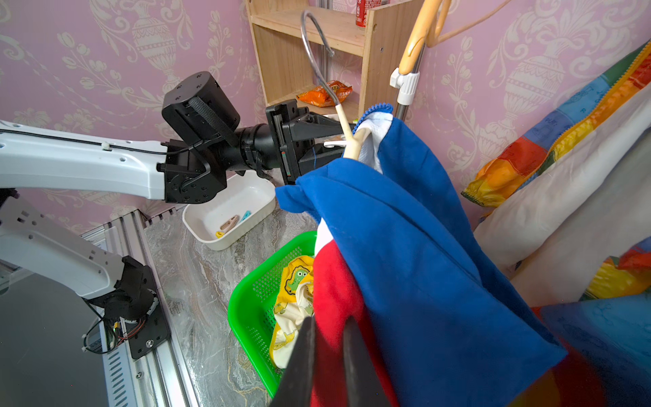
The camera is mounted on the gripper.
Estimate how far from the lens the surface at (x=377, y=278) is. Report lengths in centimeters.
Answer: 9.7
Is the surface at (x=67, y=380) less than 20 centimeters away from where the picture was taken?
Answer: no
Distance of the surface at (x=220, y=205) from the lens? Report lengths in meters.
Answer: 0.720
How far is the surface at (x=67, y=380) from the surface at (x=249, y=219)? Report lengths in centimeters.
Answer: 44.8
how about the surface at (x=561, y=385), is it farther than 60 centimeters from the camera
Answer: no
